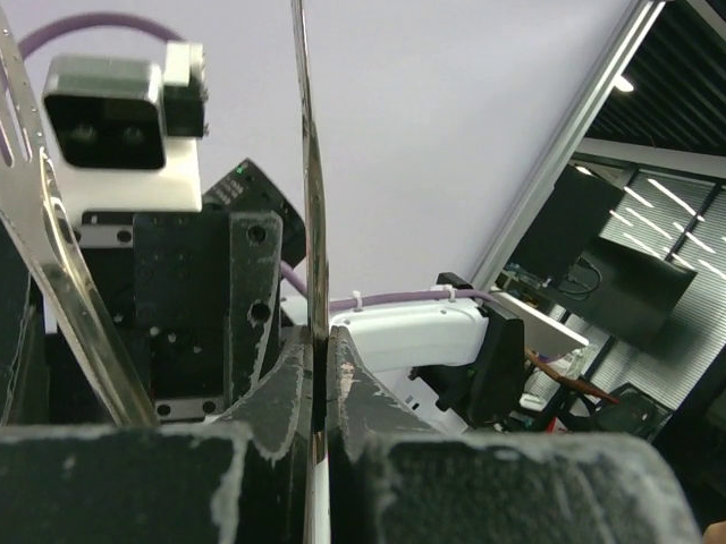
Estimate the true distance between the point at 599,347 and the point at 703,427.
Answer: 1.05 m
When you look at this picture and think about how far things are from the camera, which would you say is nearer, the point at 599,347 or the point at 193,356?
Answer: the point at 193,356
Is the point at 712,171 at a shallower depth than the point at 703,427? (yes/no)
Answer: no
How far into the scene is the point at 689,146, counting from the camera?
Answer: 3.98 m
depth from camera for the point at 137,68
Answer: 0.18 m
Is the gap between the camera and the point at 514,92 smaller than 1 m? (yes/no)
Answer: yes
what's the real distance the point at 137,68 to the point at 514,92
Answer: 0.66 m
